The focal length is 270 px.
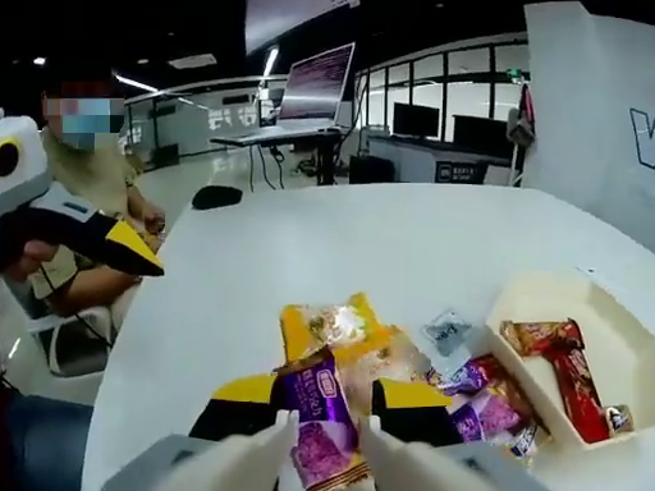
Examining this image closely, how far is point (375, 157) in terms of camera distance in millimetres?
2572

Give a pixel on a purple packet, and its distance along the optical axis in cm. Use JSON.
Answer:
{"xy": [311, 422], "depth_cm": 10.2}

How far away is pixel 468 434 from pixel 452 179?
7.379 feet

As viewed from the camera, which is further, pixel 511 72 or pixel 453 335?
pixel 511 72

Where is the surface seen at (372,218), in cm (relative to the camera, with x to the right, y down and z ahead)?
(7.2, -4.4, 42.4)

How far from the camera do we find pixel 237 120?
518.2cm

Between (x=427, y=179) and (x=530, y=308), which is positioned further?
(x=427, y=179)

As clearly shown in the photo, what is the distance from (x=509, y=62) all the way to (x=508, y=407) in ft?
12.86

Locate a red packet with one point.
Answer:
(567, 365)

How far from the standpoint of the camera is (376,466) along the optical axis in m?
0.06

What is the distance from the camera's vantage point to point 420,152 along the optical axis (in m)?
2.08

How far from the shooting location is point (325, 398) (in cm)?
11.7

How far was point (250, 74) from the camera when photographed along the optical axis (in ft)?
15.77

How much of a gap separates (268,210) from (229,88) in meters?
5.88

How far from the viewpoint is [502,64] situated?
2.36 m

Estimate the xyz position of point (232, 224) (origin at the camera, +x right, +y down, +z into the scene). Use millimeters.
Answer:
(-146, -33, 396)

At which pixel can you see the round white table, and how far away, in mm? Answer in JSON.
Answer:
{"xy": [347, 237], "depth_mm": 357}

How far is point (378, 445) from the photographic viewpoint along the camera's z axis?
0.06 meters

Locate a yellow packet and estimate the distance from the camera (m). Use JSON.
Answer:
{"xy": [334, 326], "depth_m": 0.182}

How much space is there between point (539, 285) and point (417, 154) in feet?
7.00

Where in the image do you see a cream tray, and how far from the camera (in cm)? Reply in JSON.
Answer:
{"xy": [539, 294], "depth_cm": 20.8}

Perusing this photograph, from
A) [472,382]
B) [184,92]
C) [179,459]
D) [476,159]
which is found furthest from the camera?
[184,92]
